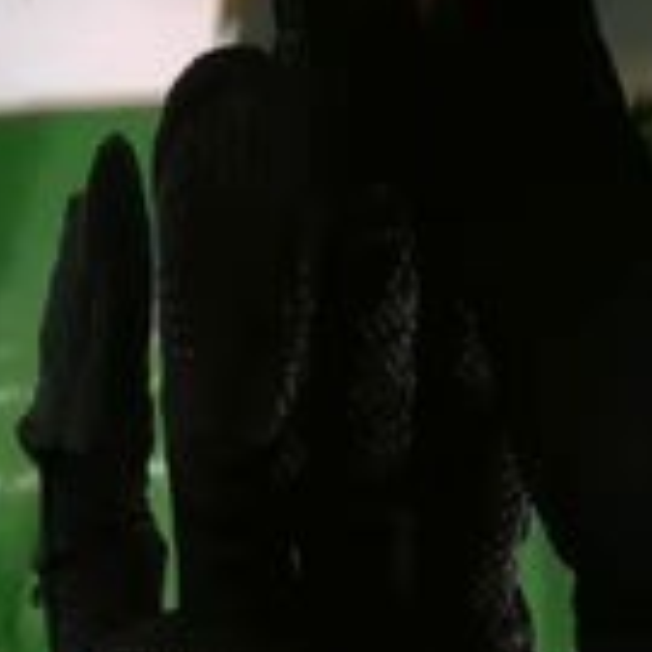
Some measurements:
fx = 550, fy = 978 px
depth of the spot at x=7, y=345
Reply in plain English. From where the picture was taken, the spot at x=7, y=345 is about 1.20 meters away.
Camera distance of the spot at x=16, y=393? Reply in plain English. The distance from the camera to the spot at x=16, y=393 is 1.21 meters.
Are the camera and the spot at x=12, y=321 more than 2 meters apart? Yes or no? no
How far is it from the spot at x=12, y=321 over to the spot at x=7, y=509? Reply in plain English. The spot at x=7, y=509 lies at a distance from the spot at x=12, y=321 of about 0.26 meters.
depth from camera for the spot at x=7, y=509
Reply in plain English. The range from the camera to the spot at x=7, y=509 is 1.23 meters.
